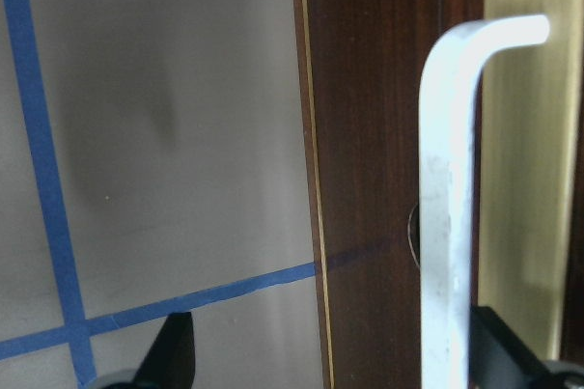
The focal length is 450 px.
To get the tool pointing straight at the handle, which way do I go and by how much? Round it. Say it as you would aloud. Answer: one inch right / three inches up
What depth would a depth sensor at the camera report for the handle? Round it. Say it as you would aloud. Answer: four inches
